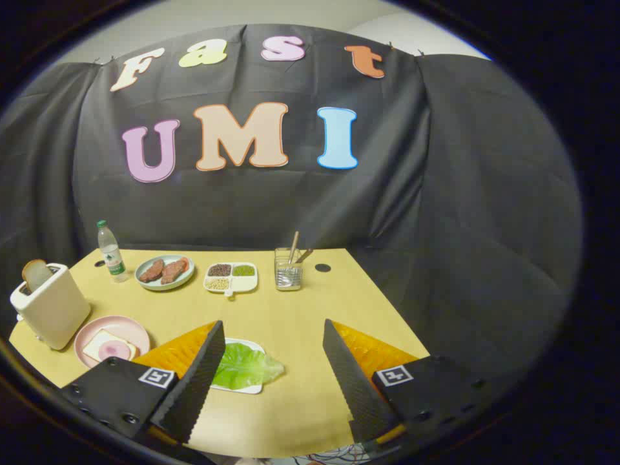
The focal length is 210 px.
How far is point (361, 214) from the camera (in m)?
0.83
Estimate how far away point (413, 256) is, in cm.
87.3
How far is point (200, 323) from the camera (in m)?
0.45
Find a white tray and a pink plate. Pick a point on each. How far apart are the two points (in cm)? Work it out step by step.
White tray: at (241, 283), depth: about 60.6 cm
Pink plate: at (115, 323), depth: about 35.5 cm
Offset in the image plane: about 29.5 cm
Depth offset = 60.6 - 35.5 = 25.1 cm
Distance = sqrt(offset in the image plane^2 + depth offset^2) = sqrt(29.5^2 + 25.1^2) = 38.7 cm
